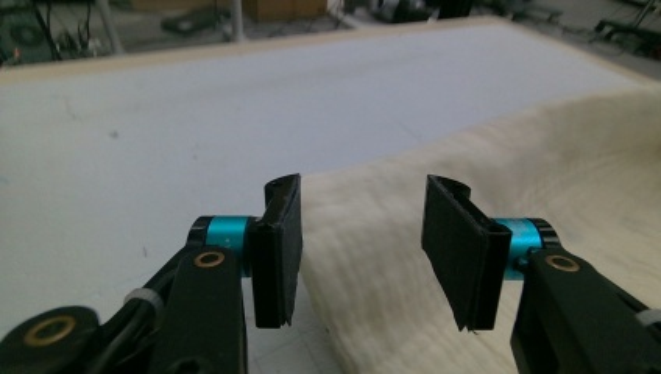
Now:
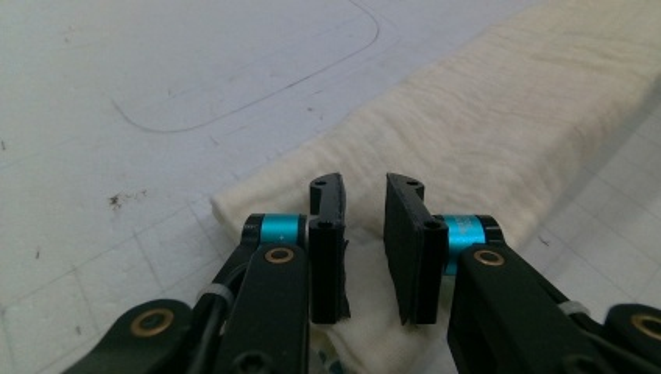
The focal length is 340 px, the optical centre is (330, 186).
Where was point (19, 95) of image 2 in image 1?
[156, 204]
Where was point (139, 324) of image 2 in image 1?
on the gripper
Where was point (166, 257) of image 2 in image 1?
out of view
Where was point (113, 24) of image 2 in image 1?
[230, 144]
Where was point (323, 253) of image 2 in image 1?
on the gripper
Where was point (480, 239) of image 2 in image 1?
on the gripper
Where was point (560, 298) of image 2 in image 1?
on the gripper
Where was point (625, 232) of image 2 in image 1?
out of view
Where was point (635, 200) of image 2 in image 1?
out of view
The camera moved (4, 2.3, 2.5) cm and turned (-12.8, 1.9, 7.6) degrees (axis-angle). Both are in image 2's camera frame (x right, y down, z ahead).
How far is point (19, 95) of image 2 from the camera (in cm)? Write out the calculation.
In image 1: (156, 204)
Lens distortion: small
Corrected for the turn = (156, 204) rotated by (12.8, -1.9, -7.6) degrees = (139, 152)
Parallax in x = 139 - 19 = 120 px
Pixels from centre = 139 - 330 = -191 px
Depth = (focal length × move right - pixels from centre × move ahead) / parallax = (340 × 4 - (-191) × 2.5) / 120 = (1360 - (-477.5)) / 120 = 1837.5 / 120 = 15.3 cm
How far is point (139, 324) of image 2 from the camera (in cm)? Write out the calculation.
In image 1: it moves with the camera, so can't triangulate
Depth ≈ 5.4 cm
